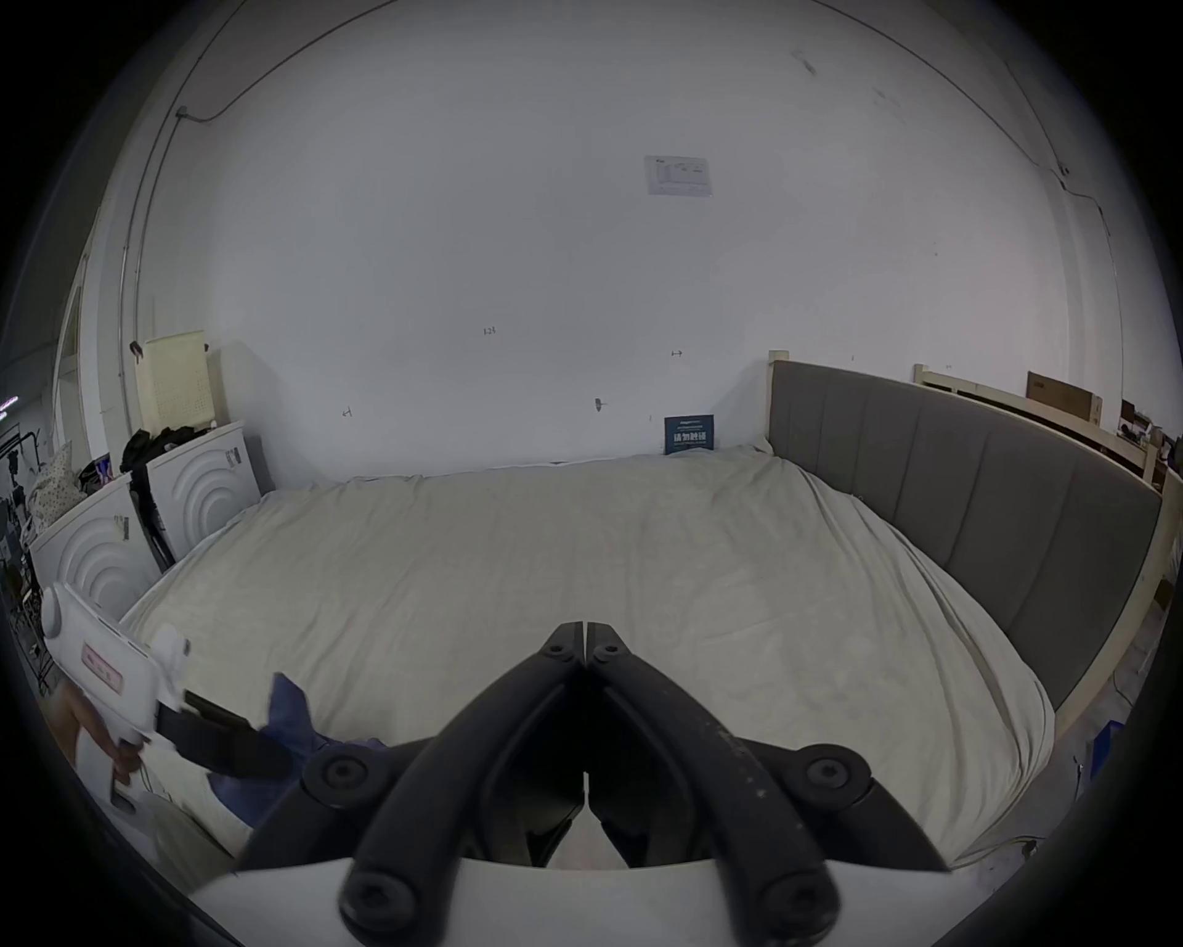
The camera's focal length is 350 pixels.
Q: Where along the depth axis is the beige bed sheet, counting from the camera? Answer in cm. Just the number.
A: 46
